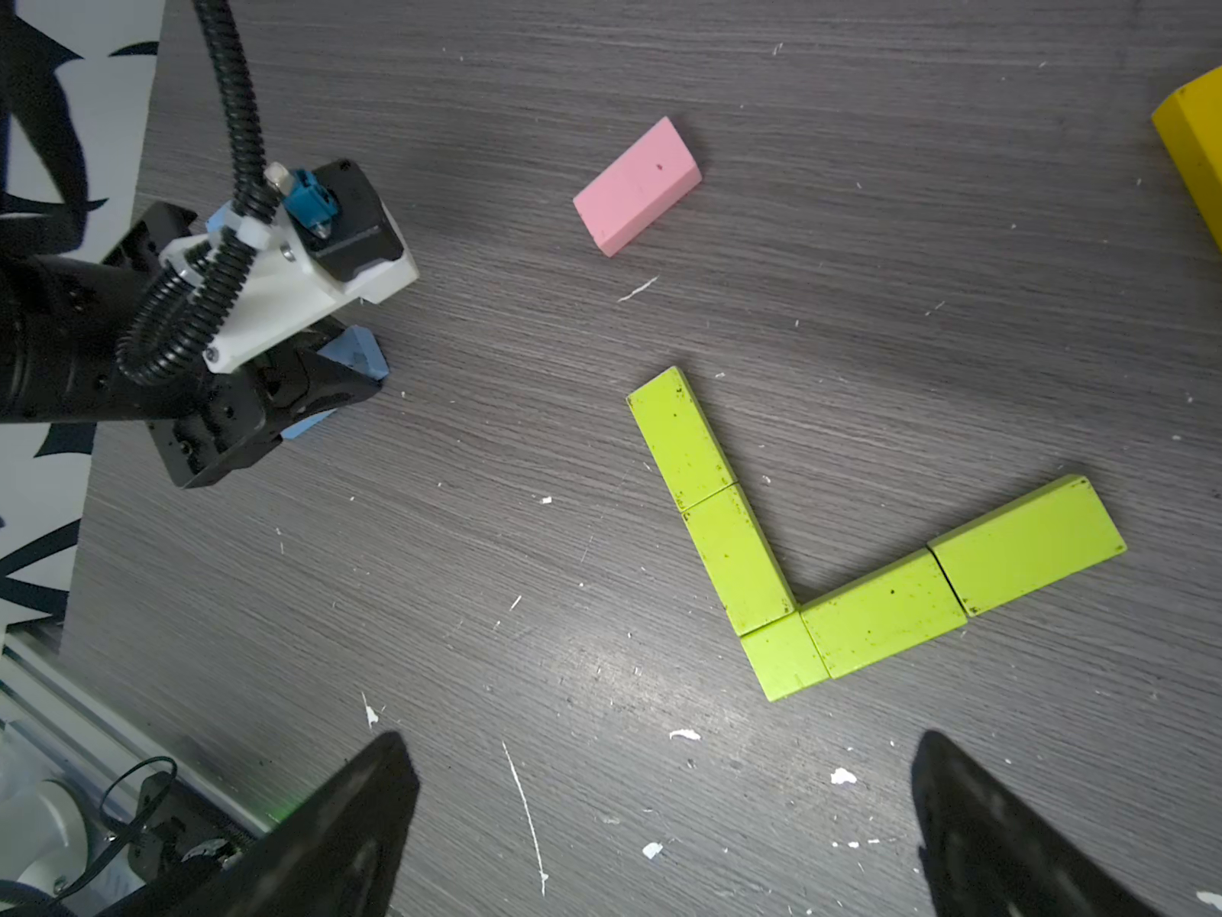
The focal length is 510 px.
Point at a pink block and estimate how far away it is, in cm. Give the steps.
Pixel: (652, 176)
Endpoints: (588, 229), (685, 146)
Apparent span = sqrt((685 - 588)^2 + (229 - 146)^2) = 128 px
Physical span: about 6.0 cm
Distance = focal length * physical span / apparent span = 510 * 6.0 / 128 = 23.9 cm
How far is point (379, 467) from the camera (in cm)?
32.6
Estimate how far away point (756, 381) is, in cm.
25.0
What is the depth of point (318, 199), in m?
0.183
